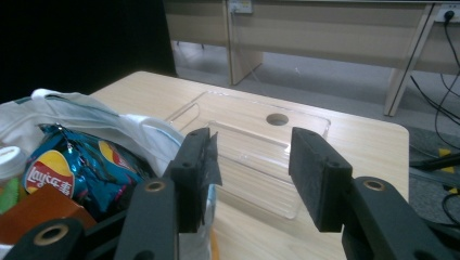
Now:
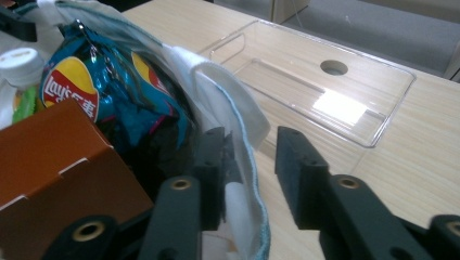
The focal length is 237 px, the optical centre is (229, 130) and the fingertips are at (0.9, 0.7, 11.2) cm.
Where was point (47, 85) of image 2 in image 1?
[29, 174]
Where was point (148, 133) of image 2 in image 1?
[114, 200]
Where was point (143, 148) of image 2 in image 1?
[111, 213]
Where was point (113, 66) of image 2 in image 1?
[84, 157]
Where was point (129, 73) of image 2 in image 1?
[97, 158]
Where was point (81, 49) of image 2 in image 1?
[60, 143]
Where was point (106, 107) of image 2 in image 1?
[80, 185]
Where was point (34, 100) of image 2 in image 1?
[17, 189]
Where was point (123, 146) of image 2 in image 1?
[95, 213]
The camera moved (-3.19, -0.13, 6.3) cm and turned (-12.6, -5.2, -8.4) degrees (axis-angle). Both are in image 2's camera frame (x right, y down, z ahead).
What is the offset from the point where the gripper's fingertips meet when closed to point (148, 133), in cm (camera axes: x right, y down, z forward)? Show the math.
In image 1: (114, 200)
Lens distortion: small
Corrected for the turn = (114, 200) rotated by (12.6, 5.2, 8.4) degrees = (138, 130)
Disparity in x = 138 - 148 = -10 px
Pixels from centre = 138 - 229 = -91 px
Depth = (focal length · move right - pixels from centre · move ahead) / disparity = (237 · (-3.19) - (-91) · 6.3) / (-10) = (-756.03 - (-573.3)) / (-10) = -182.73 / (-10) = 18.3 cm
Right of the camera ≈ -6.4 cm
Down from the camera ≈ 0.3 cm
From the fingertips = (right, down, depth) - fingertips = (-6.4, 0.3, 18.3) - (0.9, 0.7, 11.2) = (-7.3, -0.4, 7.1) cm
Between the fingers? no
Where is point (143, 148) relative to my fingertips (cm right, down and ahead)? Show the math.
In image 1: (111, 213)
Lens distortion: small
Corrected for the turn = (111, 213) rotated by (12.6, 5.2, 8.4) degrees = (135, 141)
Disparity in x = 135 - 143 = -8 px, too small to triangulate
Depth by eye ≈ 17.9 cm
Right of the camera = (x - centre x) · depth / focal length = (143 - 229) · 17.9 / 237 = -6.5 cm
Down from the camera = (y - centre y) · depth / focal length = (148 - 130) · 17.9 / 237 = 1.4 cm
From the fingertips = (right, down, depth) - fingertips = (-6.5, 1.4, 17.9) - (0.9, 0.7, 11.2) = (-7.4, 0.7, 6.7) cm
Between the fingers? no
